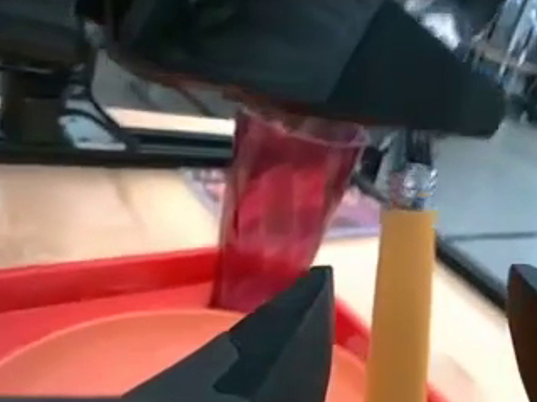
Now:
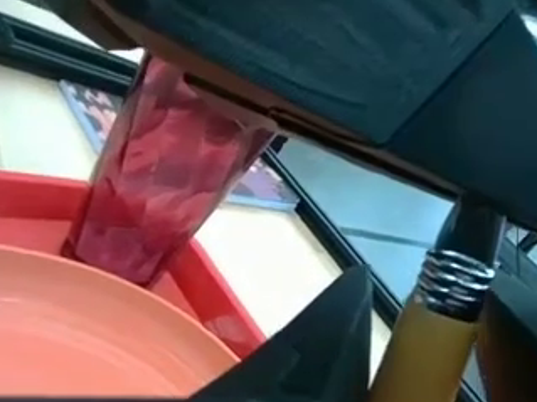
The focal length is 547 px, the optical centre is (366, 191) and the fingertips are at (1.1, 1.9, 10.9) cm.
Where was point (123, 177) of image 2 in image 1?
[241, 231]
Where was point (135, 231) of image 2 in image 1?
[261, 275]
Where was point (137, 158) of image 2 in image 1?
[248, 216]
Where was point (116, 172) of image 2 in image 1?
[235, 229]
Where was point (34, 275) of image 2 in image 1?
[186, 329]
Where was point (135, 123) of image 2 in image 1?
[241, 182]
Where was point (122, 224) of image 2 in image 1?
[249, 272]
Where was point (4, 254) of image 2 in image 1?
[166, 315]
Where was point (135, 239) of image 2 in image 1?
[263, 282]
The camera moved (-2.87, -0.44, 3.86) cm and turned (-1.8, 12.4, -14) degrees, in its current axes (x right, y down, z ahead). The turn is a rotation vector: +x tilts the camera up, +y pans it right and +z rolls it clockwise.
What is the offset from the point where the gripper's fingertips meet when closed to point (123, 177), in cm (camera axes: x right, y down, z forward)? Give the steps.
In image 1: (241, 231)
Lens distortion: small, but the shift is too small to rely on once the turn is undone
Estimated depth ≈ 29.4 cm
Right of the camera = (x − centre x) × depth ÷ focal length = (123 − 366) × 29.4 ÷ 547 = -13.1 cm
Down from the camera = (y − centre y) × depth ÷ focal length = (177 − 191) × 29.4 ÷ 547 = -0.8 cm
Offset = (right, down, depth) − fingertips = (-13.1, -0.8, 29.4) − (1.1, 1.9, 10.9) = (-14.2, -2.7, 18.5) cm
Between the fingers? no
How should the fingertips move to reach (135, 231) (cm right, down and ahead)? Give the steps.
In image 1: (261, 275)
Lens distortion: small
With the camera's turn undone = (261, 275) rotated by (1.8, -12.4, 14) degrees = (116, 218)
Shift in x = 116 − 135 = -19 px
Pixels from centre = 116 − 366 = -250 px
Depth = (focal length × move right − pixels from centre × move ahead) ÷ shift = (547 × (-2.87) − (-250) × 3.86) ÷ (-19) = (-1569.89 − (-965)) ÷ (-19) = -604.89 ÷ (-19) = 31.8 cm
Right of the camera = (x − centre x) × depth ÷ focal length = (135 − 366) × 31.8 ÷ 547 = -13.4 cm
Down from the camera = (y − centre y) × depth ÷ focal length = (231 − 191) × 31.8 ÷ 547 = 2.3 cm
Offset = (right, down, depth) − fingertips = (-13.4, 2.3, 31.8) − (1.1, 1.9, 10.9) = (-14.5, 0.4, 20.9) cm
Between the fingers? no
